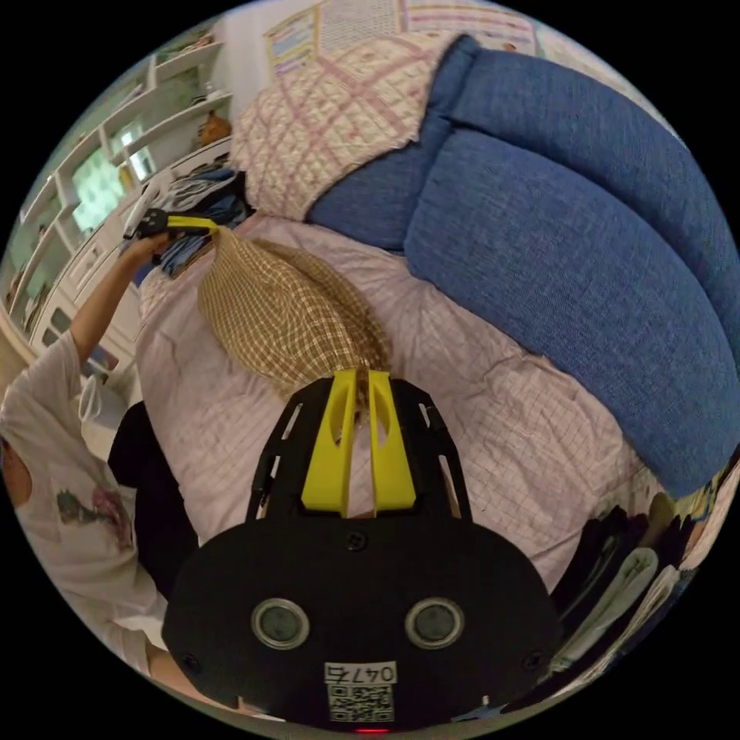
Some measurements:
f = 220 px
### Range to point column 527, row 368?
About 11.9 inches.

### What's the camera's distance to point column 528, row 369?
About 11.8 inches.

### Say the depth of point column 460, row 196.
About 9.5 inches.

